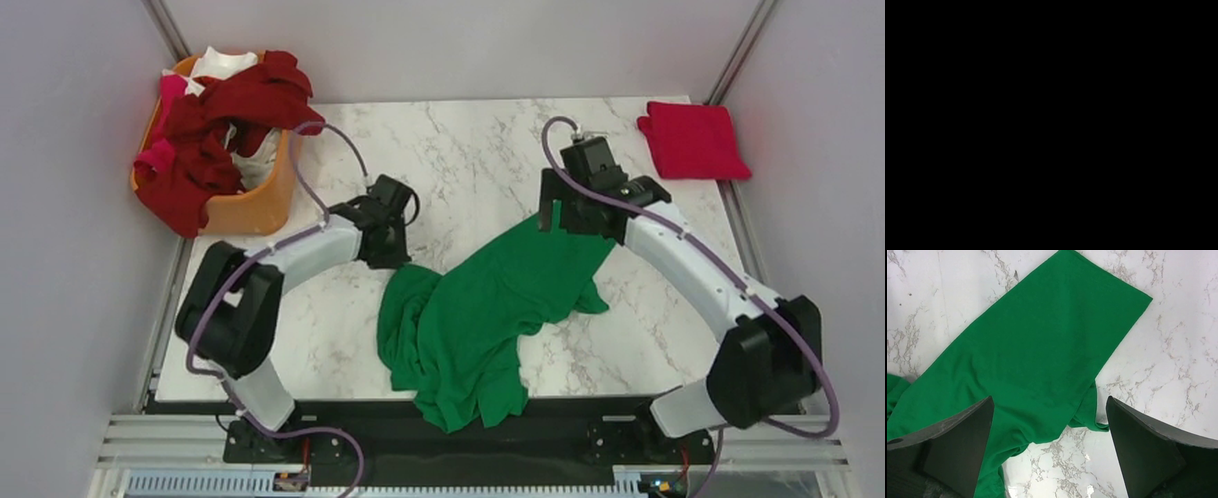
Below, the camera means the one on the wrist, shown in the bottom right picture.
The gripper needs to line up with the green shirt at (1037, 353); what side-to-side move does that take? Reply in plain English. To be in line with the green shirt at (1037, 353), the fingertips should slide 1.8 cm left.
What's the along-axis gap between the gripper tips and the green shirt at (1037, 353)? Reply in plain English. The forward offset of the green shirt at (1037, 353) from the gripper's fingertips along the tool axis is 13.9 cm.
